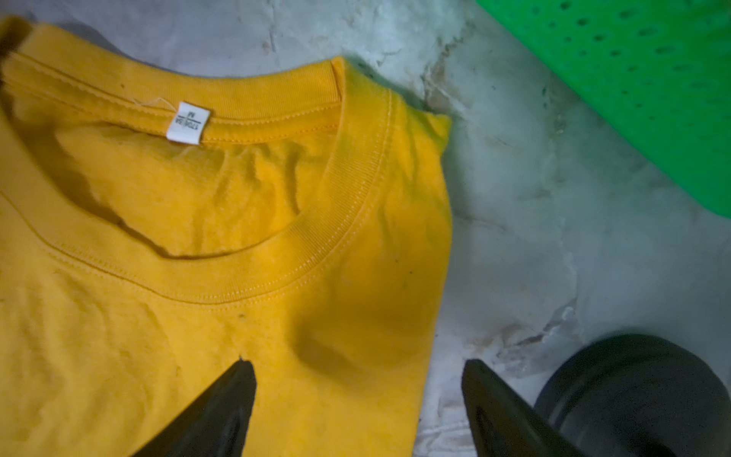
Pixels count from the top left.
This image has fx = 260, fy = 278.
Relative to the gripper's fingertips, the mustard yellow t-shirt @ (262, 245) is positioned 4.3 centimetres to the left, 3.3 centimetres up and 3.2 centimetres forward.
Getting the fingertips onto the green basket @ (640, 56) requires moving 8.2 centimetres to the right, 9.6 centimetres up and 2.7 centimetres forward.
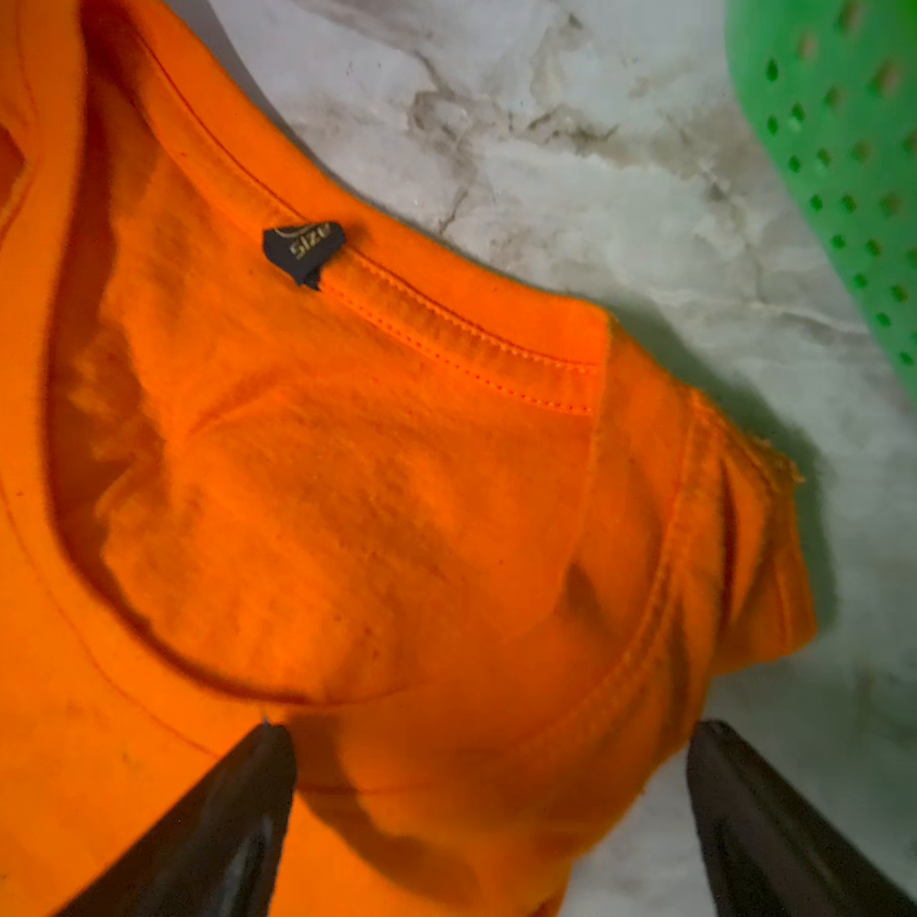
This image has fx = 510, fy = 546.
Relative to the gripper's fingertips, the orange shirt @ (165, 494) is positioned 7.5 centimetres to the left, 2.9 centimetres up and 3.7 centimetres forward.
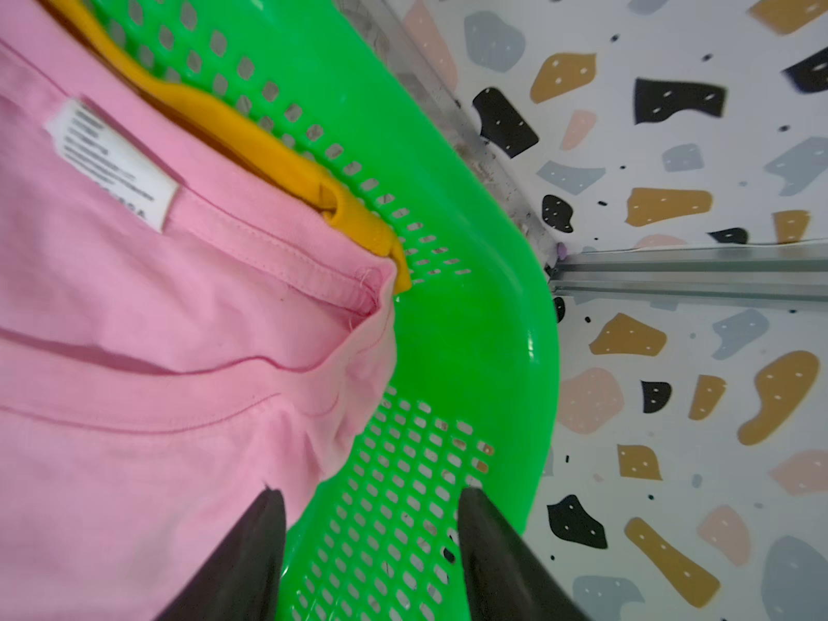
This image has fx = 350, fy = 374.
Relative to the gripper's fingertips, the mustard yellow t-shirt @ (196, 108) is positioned 5.1 centimetres to the left, 9.1 centimetres up and 4.8 centimetres forward.
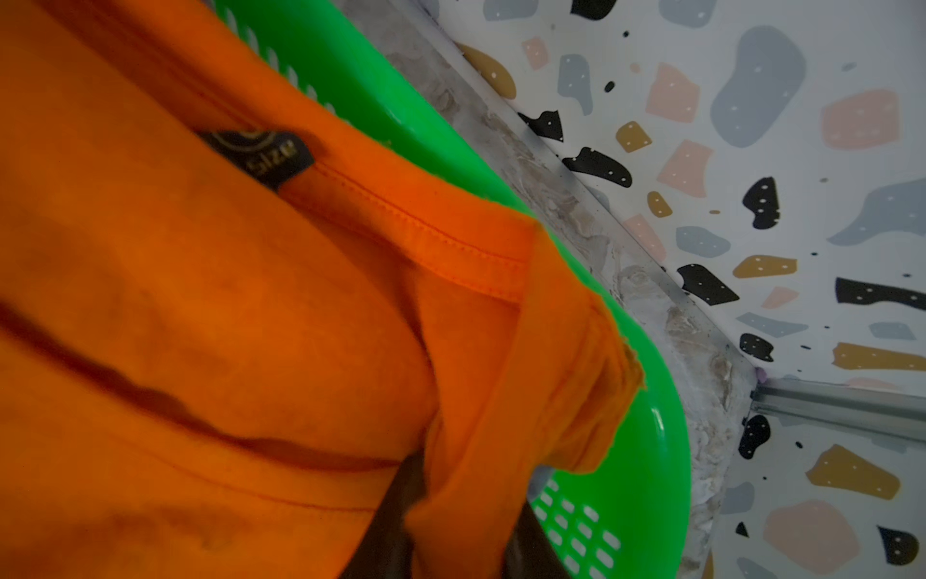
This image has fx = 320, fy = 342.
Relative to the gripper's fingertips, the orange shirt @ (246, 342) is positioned 4.1 centimetres to the left, 5.1 centimetres up and 1.1 centimetres back.
